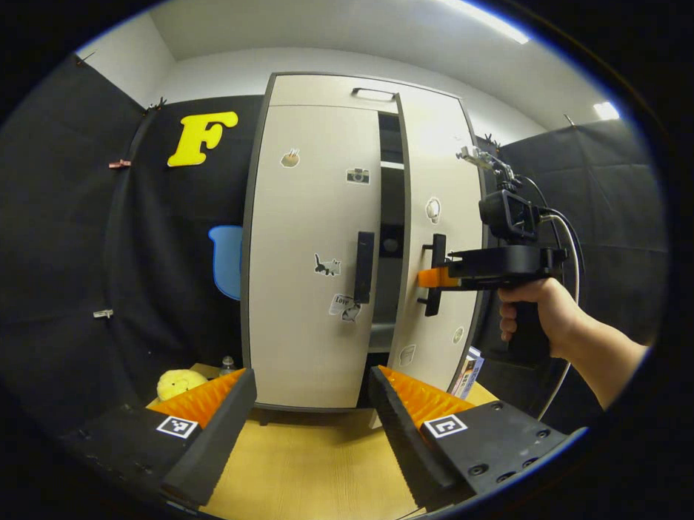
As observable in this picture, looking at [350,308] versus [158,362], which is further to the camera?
[158,362]

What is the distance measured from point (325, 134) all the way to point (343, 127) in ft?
0.150

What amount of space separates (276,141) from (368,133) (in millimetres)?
201

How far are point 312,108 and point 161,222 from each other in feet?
2.424

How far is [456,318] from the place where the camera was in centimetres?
45.4

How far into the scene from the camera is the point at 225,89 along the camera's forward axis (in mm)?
736

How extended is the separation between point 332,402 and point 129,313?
2.942ft

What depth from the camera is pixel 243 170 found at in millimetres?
780

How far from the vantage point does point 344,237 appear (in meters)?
0.457

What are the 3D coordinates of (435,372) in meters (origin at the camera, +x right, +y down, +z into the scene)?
(0.203, 0.275, 0.442)

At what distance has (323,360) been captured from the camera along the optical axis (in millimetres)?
469

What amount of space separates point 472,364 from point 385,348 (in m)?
0.311

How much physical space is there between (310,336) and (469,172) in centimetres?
53.3

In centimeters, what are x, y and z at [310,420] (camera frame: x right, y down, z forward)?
(-8.4, 53.9, 54.3)

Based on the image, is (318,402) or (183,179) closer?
(318,402)

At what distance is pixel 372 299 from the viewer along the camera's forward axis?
47.1 centimetres

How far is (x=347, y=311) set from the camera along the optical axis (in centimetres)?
46.7

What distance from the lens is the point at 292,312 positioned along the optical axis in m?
0.453

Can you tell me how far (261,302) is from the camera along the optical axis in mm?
443

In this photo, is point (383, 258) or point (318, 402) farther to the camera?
point (383, 258)

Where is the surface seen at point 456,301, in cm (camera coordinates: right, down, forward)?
(22.8, 9.5, 44.6)
